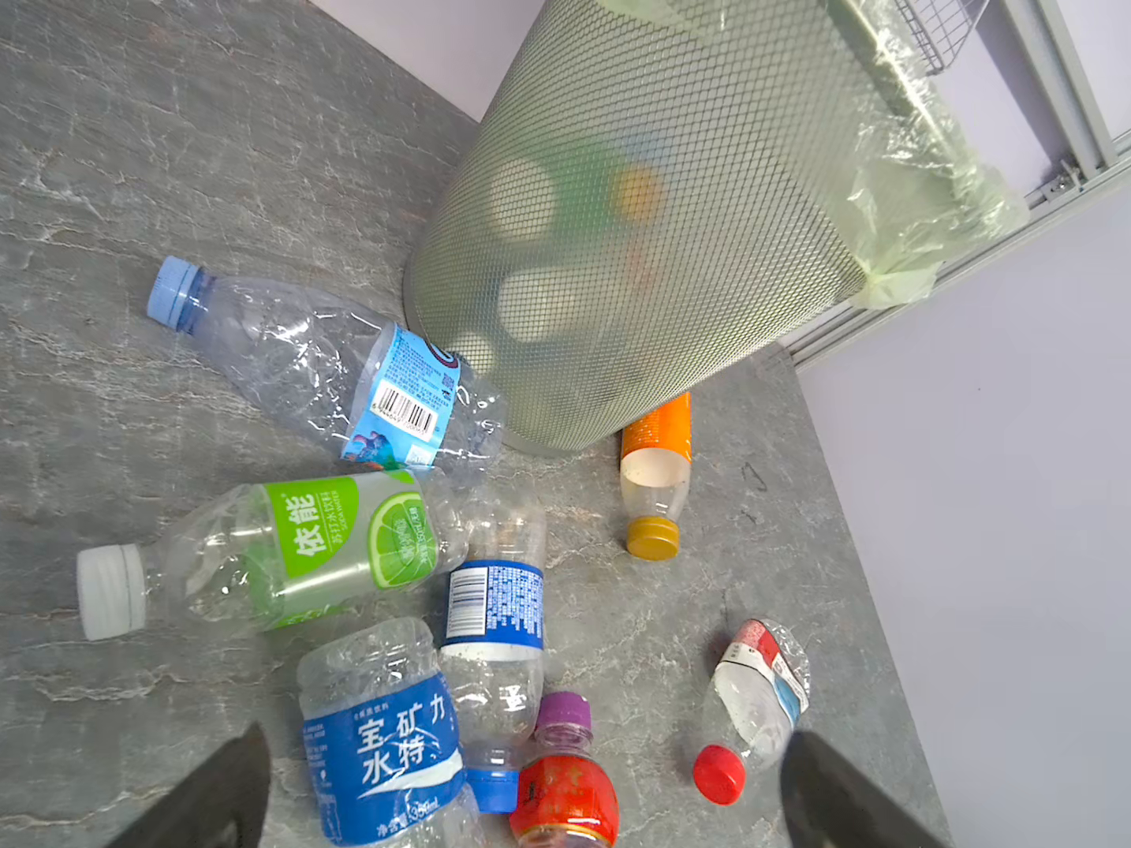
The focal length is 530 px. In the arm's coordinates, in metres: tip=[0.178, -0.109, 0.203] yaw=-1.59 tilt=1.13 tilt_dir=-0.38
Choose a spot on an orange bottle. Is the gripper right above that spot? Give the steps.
Orange bottle: pixel (655, 438)
Spot straight below the gripper: (227, 799)
Gap right in the picture ~ 0.261 m
Gap up in the picture ~ 0.244 m
Picture right, in the arm's axes = (cos(yaw), sin(yaw)) = (cos(-1.59), sin(-1.59)) = (-0.019, -1.000)
Picture up, in the arm's axes = (-sin(yaw), cos(yaw)) = (1.000, -0.019)
Move = gap right * picture right + gap up * picture up = 0.261 * (-0.019, -1.000) + 0.244 * (1.000, -0.019) = (0.239, -0.266) m
Goal = tip + move = (0.178, -0.109) + (0.239, -0.266) = (0.417, -0.375) m
Distance to move = sqrt(0.239**2 + (-0.266)**2) = 0.358 m
Lined up (within 0.02 m)? 0.358 >= 0.02, so no
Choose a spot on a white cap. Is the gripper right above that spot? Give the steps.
White cap: pixel (109, 566)
Spot straight below the gripper: (227, 799)
Gap right in the picture ~ -0.068 m
Gap up in the picture ~ 0.069 m
Picture right, in the arm's axes = (cos(yaw), sin(yaw)) = (cos(-1.59), sin(-1.59)) = (-0.019, -1.000)
Picture up, in the arm's axes = (-sin(yaw), cos(yaw)) = (1.000, -0.019)
Move = gap right * picture right + gap up * picture up = -0.068 * (-0.019, -1.000) + 0.069 * (1.000, -0.019) = (0.070, 0.067) m
Goal = tip + move = (0.178, -0.109) + (0.070, 0.067) = (0.248, -0.042) m
Distance to move = sqrt(0.070**2 + 0.067**2) = 0.097 m
Lined up (within 0.02 m)? 0.097 >= 0.02, so no
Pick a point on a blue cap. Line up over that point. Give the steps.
Blue cap: pixel (177, 274)
Spot straight below the gripper: (227, 799)
Gap right in the picture ~ -0.084 m
Gap up in the picture ~ 0.205 m
Picture right, in the arm's axes = (cos(yaw), sin(yaw)) = (cos(-1.59), sin(-1.59)) = (-0.019, -1.000)
Picture up, in the arm's axes = (-sin(yaw), cos(yaw)) = (1.000, -0.019)
Move = gap right * picture right + gap up * picture up = -0.084 * (-0.019, -1.000) + 0.205 * (1.000, -0.019) = (0.207, 0.080) m
Goal = tip + move = (0.178, -0.109) + (0.207, 0.080) = (0.385, -0.029) m
Distance to move = sqrt(0.207**2 + 0.080**2) = 0.222 m
Already lined up (within 0.02 m)? 0.222 >= 0.02, so no
